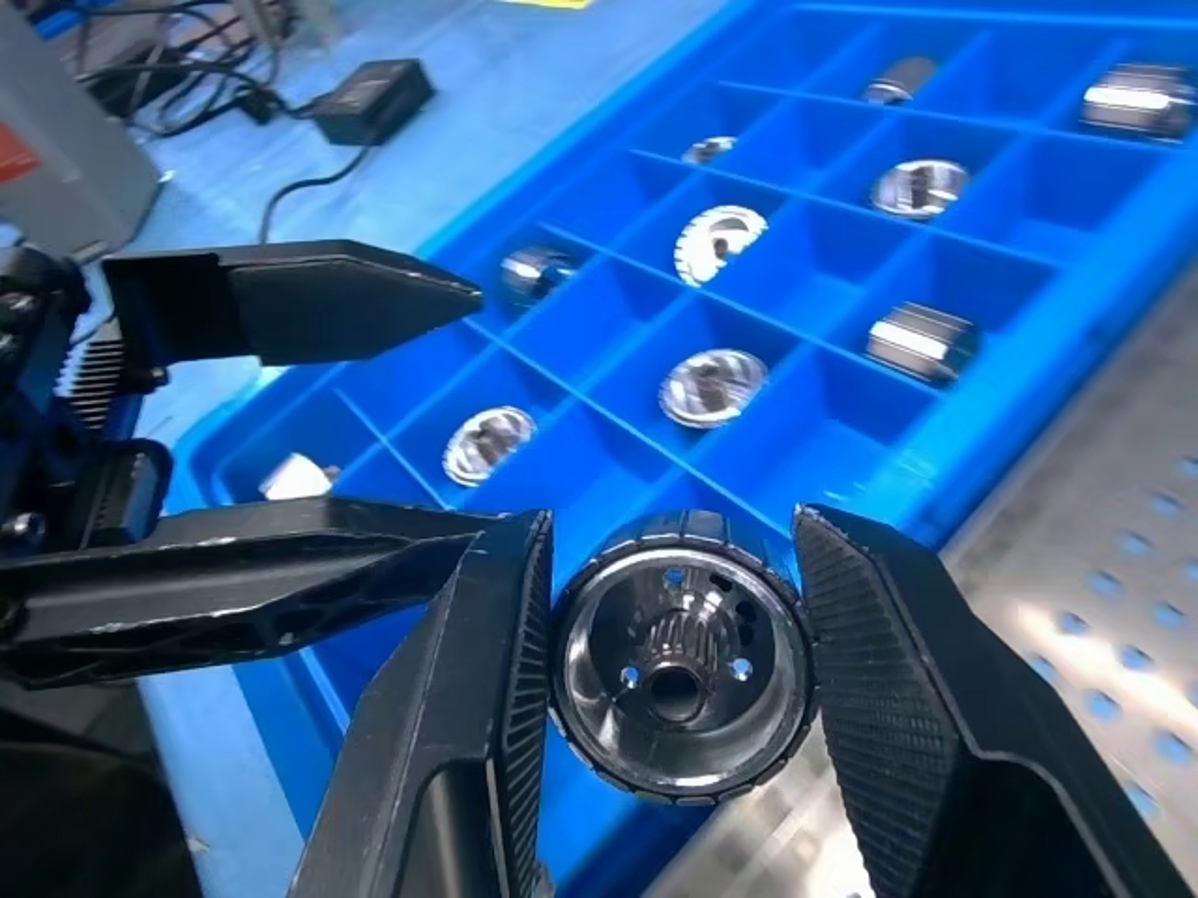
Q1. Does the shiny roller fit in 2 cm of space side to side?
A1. no

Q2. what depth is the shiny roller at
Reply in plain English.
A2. Somewhere near 9.2 cm.

